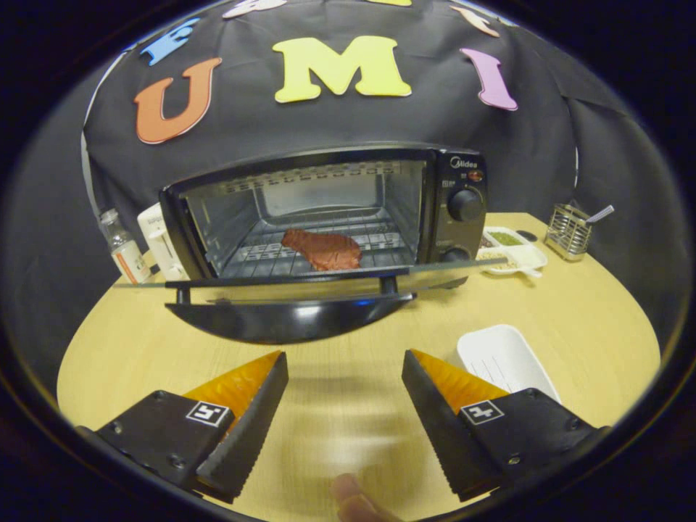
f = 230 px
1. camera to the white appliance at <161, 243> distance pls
around 282 millimeters
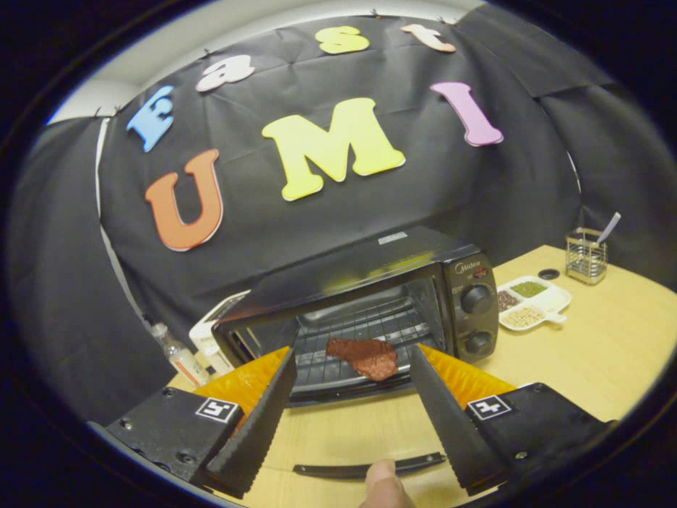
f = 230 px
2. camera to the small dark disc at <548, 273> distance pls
around 377 millimeters
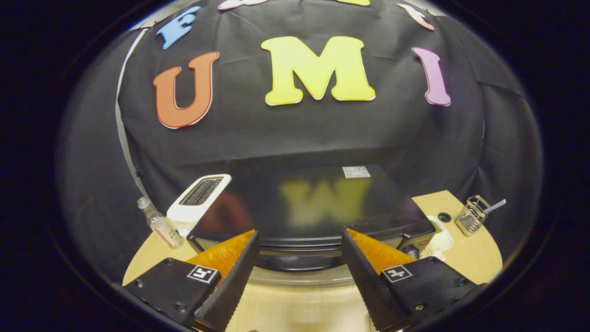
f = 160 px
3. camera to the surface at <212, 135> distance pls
around 536 millimeters
